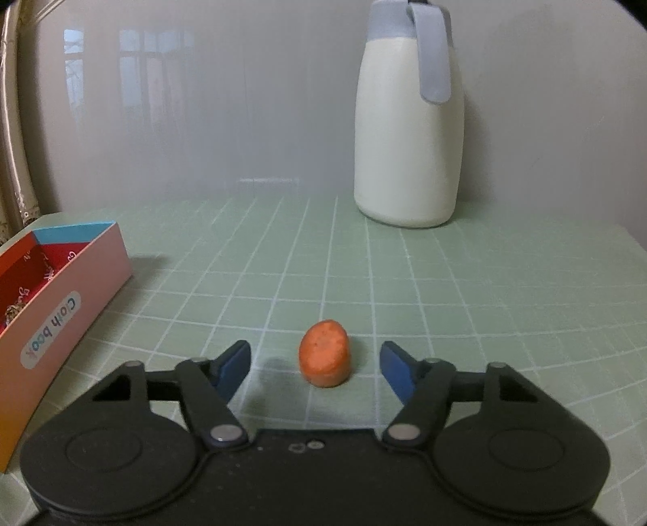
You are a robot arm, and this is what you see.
> From where the camera stands, is the spot at pixel (149,493) or the spot at pixel (251,252) closer?
[1] the spot at pixel (149,493) [2] the spot at pixel (251,252)
1
> From where the camera stands, is the spot at pixel (118,331) or the spot at pixel (518,194) closer?
[1] the spot at pixel (518,194) [2] the spot at pixel (118,331)
2
> From where the camera stands, is the spot at pixel (372,254) or the spot at pixel (161,167) closer?
[1] the spot at pixel (161,167) [2] the spot at pixel (372,254)
2
> Estimate the real-world distance between the spot at pixel (161,167) and the spot at pixel (251,252).
[1] 0.572 metres [2] 0.320 metres
2
> Please tell me the depth of the spot at pixel (307,217) as seen from the camera.
[1] 0.360 metres [2] 0.186 metres
1
> Checking: how far is the spot at pixel (307,217) from the spot at pixel (518,194)?
[1] 0.515 metres [2] 0.349 metres [3] 0.760 metres
2
> Please compute the straight-line distance between the spot at pixel (372,254) and the spot at pixel (149,493).
[1] 1.989 metres [2] 0.268 metres [3] 0.523 metres [4] 1.020 metres
2
